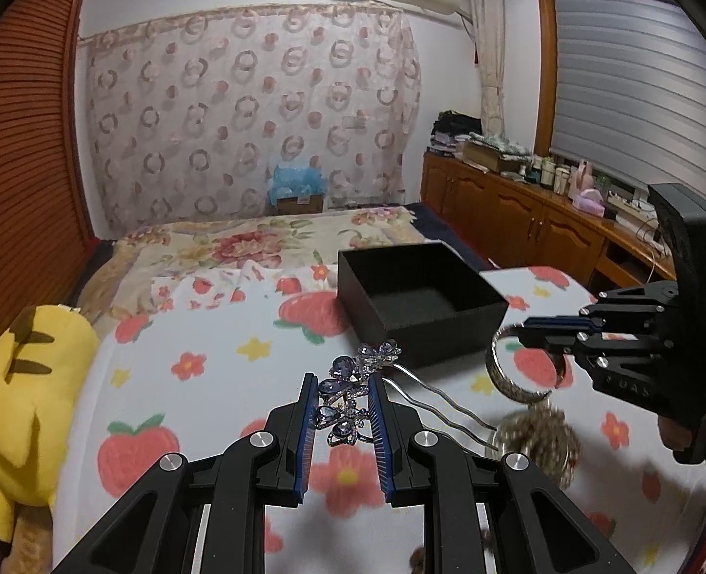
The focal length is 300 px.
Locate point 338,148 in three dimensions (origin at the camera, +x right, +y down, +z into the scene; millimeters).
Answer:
(-95, -972, 1946)

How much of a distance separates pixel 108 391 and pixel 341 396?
0.242 metres

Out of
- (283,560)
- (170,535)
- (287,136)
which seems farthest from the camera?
(287,136)

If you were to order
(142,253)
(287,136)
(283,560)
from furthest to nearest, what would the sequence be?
(287,136) > (142,253) > (283,560)

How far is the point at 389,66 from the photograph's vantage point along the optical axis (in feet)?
5.528

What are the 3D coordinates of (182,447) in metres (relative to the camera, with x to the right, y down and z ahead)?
(-0.126, 0.117, 0.173)

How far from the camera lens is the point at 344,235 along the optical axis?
3.948 feet

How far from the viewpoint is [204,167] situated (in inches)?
66.67

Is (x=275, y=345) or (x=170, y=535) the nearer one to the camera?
(x=170, y=535)

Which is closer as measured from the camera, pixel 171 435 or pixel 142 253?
pixel 171 435

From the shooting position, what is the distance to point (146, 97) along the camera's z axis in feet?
4.212

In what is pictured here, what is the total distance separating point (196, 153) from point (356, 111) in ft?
3.638

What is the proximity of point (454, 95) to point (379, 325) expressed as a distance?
2.419 metres

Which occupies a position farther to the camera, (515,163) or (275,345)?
(515,163)

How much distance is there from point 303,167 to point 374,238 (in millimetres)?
1079

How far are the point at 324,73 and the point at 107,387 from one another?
2087 millimetres

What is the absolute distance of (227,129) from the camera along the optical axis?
1.626m

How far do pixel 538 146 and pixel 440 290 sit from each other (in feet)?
6.228

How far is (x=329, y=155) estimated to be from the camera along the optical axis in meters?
1.958

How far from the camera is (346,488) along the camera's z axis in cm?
16.3

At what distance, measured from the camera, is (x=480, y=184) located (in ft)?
5.482

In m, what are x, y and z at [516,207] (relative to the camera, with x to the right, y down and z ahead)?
(0.889, -0.445, 1.429)

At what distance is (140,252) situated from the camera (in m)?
0.940
